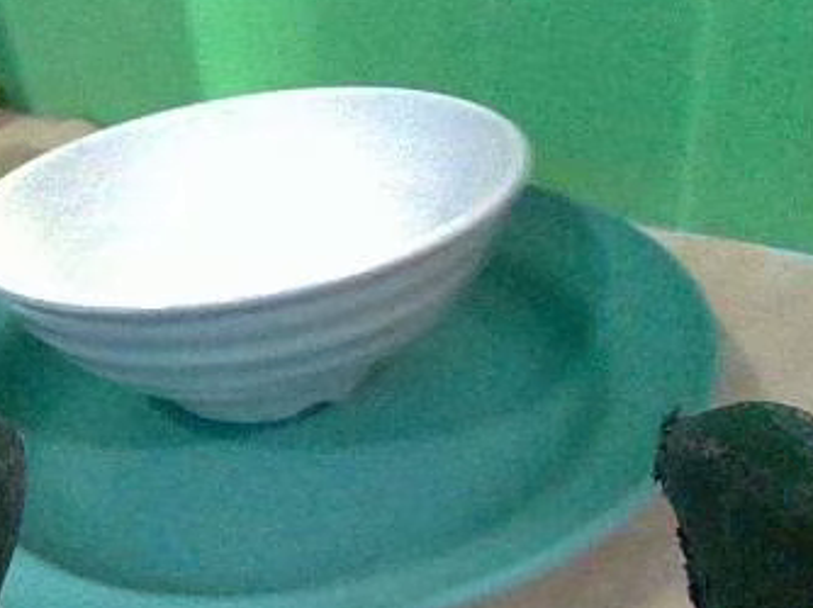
- Does a 0.2 m opening suffice to grasp the white bowl across its width?
- Yes.
- I want to know how far the teal plate is from the camera. Round it.
- 0.24 m.
